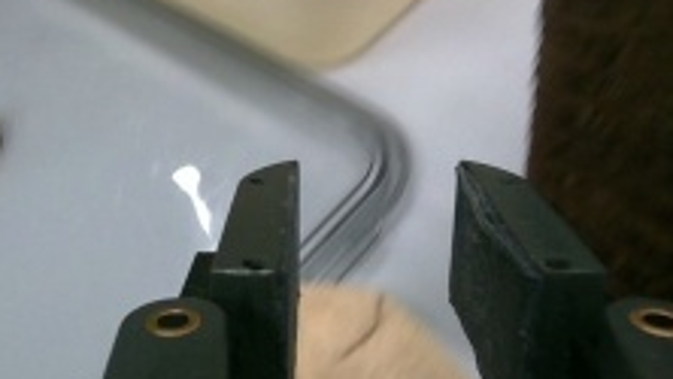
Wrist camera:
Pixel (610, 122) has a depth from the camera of 13 centimetres.
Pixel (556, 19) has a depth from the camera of 12 centimetres.
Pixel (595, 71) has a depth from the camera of 12 centimetres.
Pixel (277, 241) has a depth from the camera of 8 centimetres.
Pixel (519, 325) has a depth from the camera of 8 centimetres.
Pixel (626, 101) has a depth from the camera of 12 centimetres.
